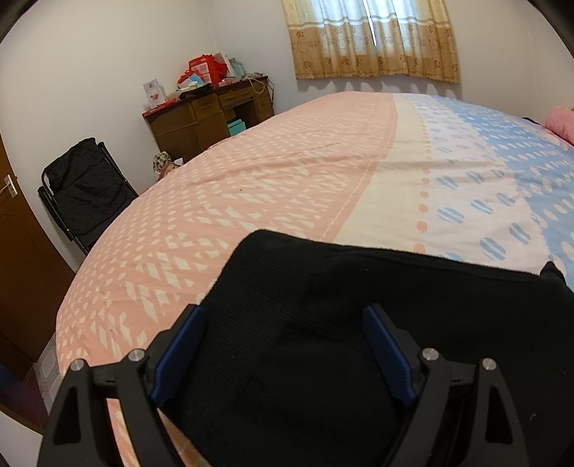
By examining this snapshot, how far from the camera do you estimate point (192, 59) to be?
1729mm

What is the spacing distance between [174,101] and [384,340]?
1.858m

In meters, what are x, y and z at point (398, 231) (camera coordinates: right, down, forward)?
(0.092, -0.003, 0.175)

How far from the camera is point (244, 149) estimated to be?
1.273ft

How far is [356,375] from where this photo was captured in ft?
0.266

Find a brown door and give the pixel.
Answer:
(8, 222)

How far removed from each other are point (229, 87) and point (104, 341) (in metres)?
2.039

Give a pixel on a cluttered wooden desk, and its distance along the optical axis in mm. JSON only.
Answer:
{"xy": [209, 112], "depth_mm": 1521}

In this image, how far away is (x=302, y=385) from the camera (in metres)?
0.080

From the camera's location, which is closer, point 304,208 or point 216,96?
point 304,208

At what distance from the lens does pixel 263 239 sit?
5.45 inches

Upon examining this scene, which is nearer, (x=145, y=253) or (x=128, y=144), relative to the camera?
(x=145, y=253)

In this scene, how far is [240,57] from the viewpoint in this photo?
1994 mm

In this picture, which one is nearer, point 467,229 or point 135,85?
point 467,229

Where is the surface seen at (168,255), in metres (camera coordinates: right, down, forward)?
(-0.105, 0.018, 0.186)

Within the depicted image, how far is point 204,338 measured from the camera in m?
0.098

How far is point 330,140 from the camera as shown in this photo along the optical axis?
0.377 meters

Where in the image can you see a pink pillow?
[571,128]

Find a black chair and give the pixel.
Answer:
[84, 188]

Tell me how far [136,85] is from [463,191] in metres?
2.216

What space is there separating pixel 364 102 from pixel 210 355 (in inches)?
36.84
